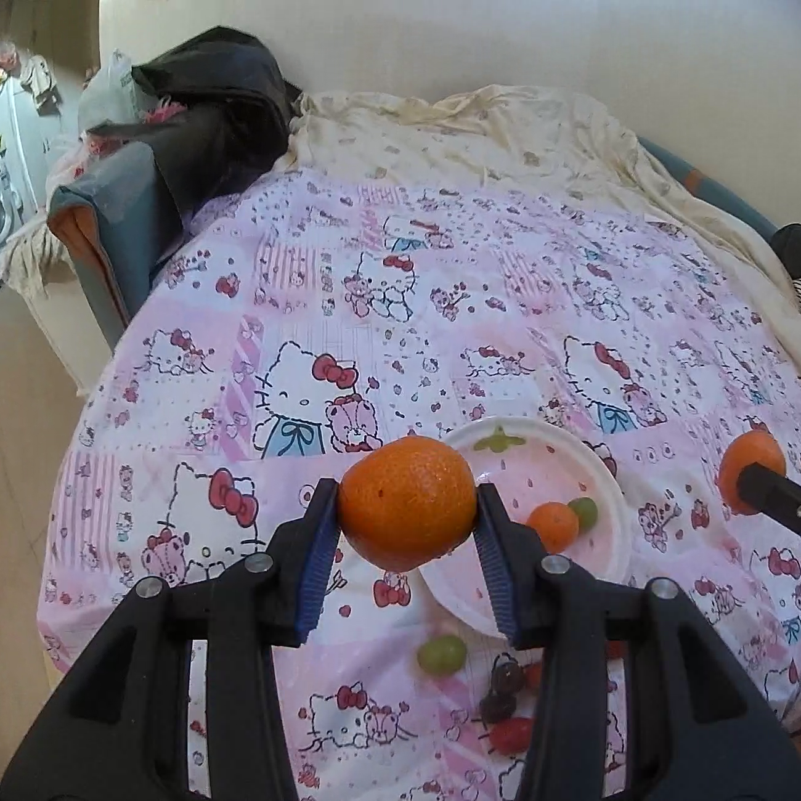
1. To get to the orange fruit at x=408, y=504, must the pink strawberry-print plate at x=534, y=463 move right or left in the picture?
Left
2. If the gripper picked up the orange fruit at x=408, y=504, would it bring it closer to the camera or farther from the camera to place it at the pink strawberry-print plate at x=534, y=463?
Farther
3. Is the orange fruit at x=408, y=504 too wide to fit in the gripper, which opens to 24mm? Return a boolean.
True
